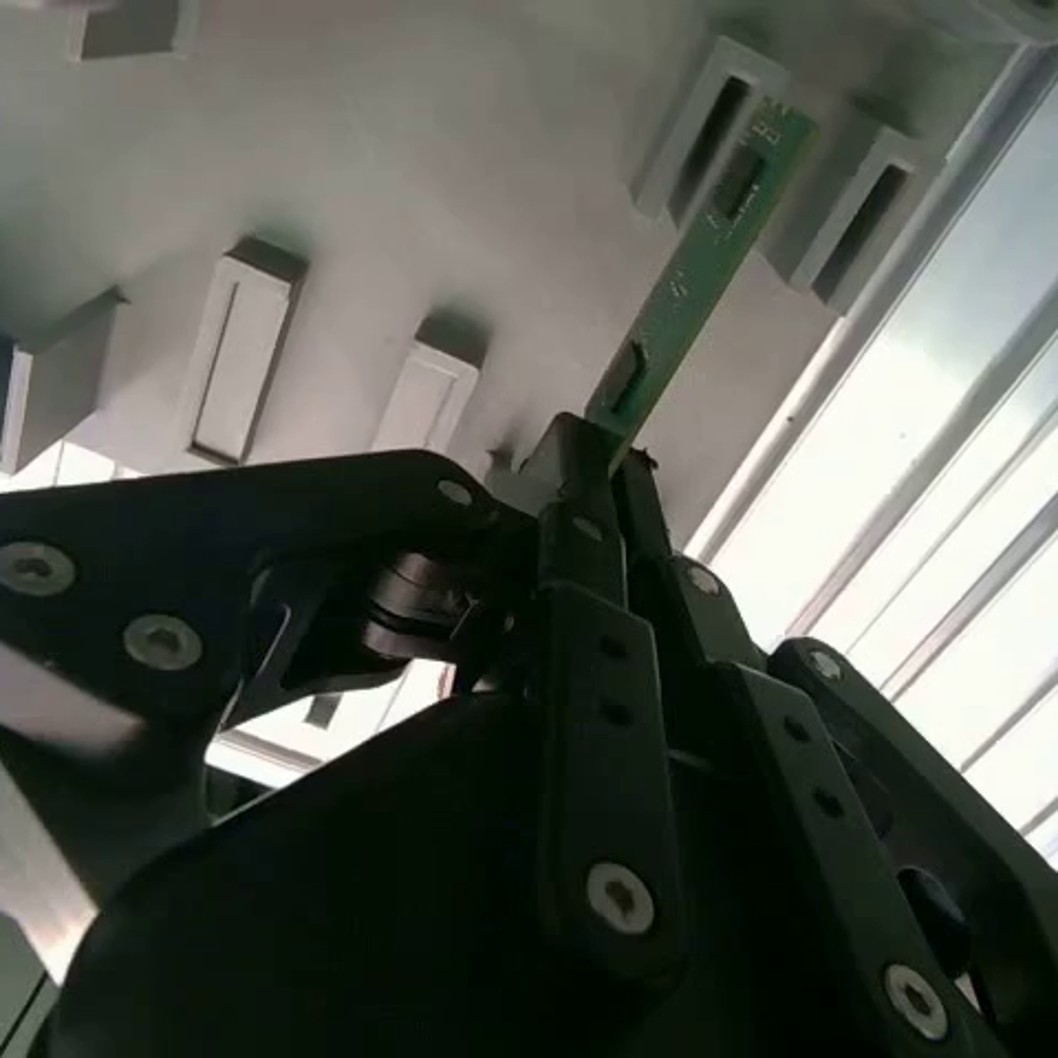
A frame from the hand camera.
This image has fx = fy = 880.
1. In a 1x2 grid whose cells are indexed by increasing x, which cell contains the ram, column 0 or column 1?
Column 1
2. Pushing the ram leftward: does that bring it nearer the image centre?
Yes
